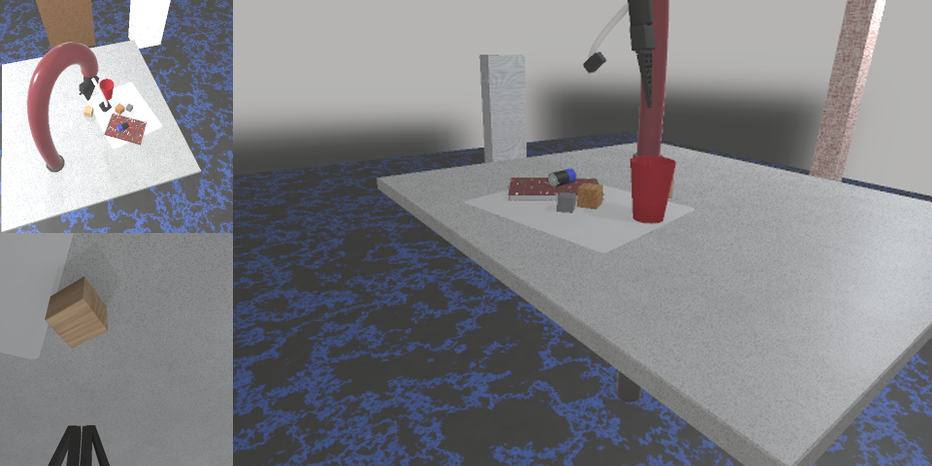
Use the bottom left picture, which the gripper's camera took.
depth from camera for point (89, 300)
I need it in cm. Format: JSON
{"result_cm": 26.4}

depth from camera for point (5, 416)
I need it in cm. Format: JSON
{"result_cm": 44.5}

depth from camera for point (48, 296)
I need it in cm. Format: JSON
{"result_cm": 29.8}

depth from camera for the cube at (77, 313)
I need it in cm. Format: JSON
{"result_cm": 26.0}

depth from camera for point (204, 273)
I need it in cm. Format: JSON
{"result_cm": 29.2}

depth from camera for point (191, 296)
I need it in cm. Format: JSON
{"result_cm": 30.9}

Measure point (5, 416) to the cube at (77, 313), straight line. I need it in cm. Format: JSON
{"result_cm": 28.1}

